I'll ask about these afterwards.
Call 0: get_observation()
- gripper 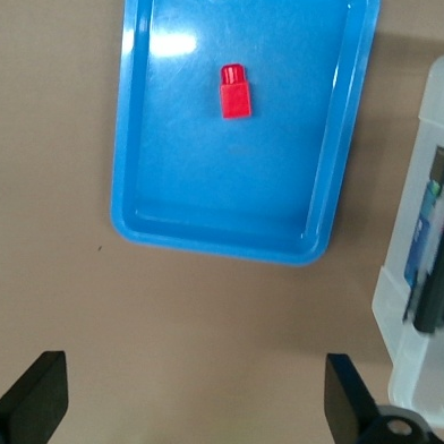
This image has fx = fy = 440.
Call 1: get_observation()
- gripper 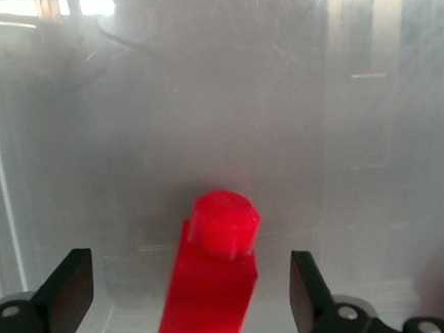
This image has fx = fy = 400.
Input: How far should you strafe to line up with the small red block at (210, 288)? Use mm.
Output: Right by 9 millimeters
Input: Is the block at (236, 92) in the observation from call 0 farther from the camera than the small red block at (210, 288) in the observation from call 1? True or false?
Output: True
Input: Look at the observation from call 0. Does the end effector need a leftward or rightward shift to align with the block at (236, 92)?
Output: Right
